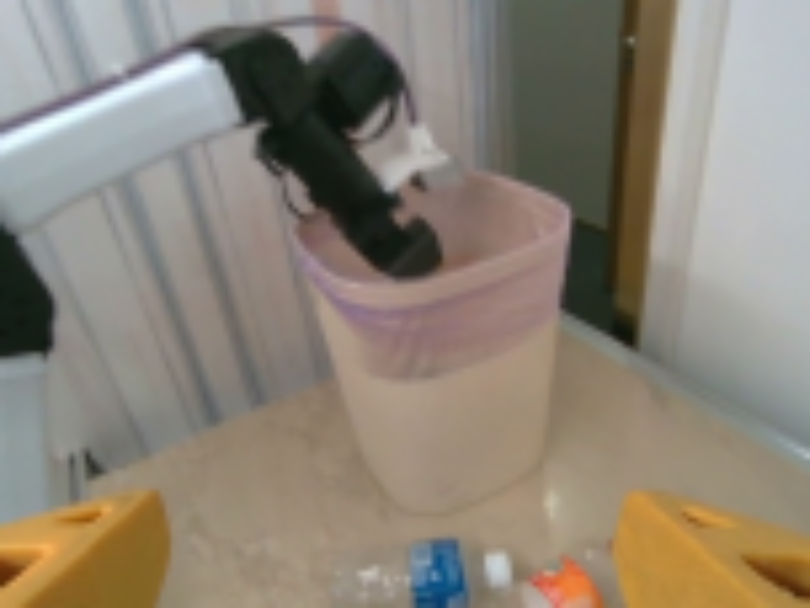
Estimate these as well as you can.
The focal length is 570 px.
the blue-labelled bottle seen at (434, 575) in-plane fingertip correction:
right: 1in and down: 14in
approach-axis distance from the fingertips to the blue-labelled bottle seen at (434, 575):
11in
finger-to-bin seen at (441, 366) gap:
16in
